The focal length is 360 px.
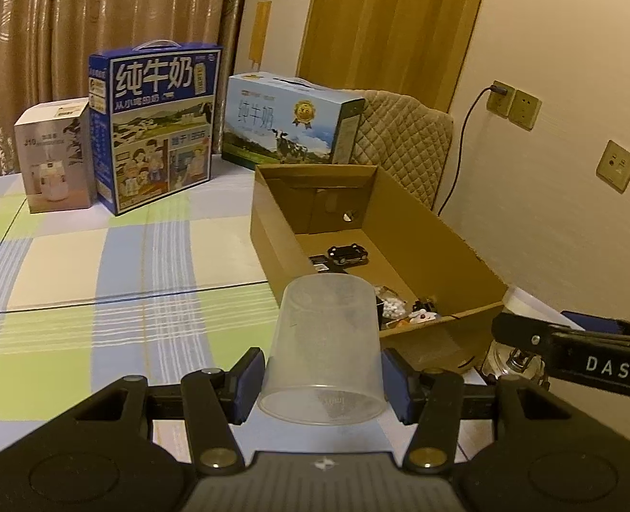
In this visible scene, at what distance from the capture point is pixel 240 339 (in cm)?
40.8

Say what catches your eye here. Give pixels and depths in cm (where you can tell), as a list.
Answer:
- white humidifier box (58, 156): 47.4 cm
- clear plastic cup (326, 348)
- open cardboard box (429, 234): 47.9 cm

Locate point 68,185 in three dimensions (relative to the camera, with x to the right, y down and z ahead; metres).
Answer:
(-0.435, -0.128, 0.512)

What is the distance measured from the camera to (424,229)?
487 millimetres

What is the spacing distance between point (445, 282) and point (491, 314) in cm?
12.8

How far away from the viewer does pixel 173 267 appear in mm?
486

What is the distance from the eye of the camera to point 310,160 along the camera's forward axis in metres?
0.692

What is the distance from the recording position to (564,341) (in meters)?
0.133

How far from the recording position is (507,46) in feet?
2.412

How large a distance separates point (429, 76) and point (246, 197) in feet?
2.087

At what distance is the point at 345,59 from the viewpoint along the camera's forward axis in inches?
30.55

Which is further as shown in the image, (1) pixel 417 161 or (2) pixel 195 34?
(2) pixel 195 34

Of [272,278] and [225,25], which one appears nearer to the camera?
[272,278]

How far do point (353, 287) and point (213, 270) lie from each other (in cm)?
36.9

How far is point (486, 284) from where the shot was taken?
388 mm

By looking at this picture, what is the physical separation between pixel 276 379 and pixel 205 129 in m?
0.599

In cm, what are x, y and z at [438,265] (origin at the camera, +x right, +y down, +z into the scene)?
(16.8, 1.2, 46.6)

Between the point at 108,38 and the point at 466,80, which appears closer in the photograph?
the point at 466,80
